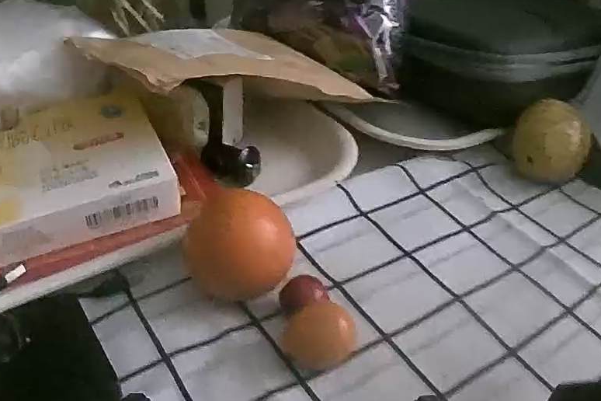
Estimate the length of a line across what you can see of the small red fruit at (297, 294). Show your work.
Real size: about 2.1 cm
Edges: (279, 302), (322, 283)
Size in pixels = sqrt((322 - 279)^2 + (302 - 283)^2) = 47 px
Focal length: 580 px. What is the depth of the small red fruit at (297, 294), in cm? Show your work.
Distance from the camera = focal length * real size / size in pixels = 580 * 2.1 / 47 = 25.9 cm
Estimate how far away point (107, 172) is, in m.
0.297
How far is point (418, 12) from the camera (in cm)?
39.2
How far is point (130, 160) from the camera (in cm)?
30.5
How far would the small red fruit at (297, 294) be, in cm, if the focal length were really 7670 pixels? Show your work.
Distance from the camera = focal length * real size / size in pixels = 7670 * 2.1 / 47 = 342.7 cm
